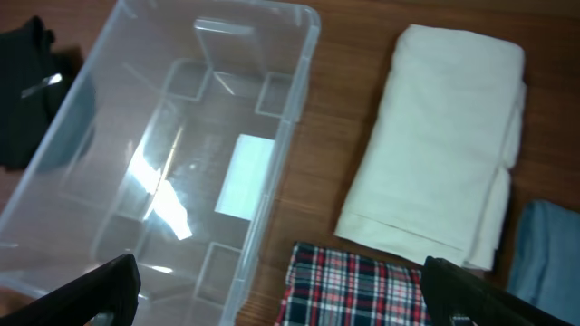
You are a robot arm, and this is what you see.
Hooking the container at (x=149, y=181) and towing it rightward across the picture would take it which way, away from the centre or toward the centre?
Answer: toward the centre
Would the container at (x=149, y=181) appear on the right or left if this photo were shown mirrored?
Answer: right
